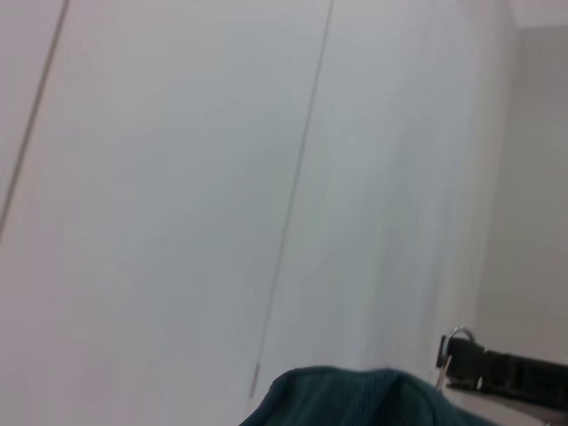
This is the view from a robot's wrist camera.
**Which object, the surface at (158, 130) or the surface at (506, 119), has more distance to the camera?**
surface at (506, 119)

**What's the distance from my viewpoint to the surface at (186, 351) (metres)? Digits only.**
0.581

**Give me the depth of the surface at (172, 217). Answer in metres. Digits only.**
0.544

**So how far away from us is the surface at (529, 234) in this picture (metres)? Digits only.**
1.540

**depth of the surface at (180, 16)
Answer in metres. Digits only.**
0.529

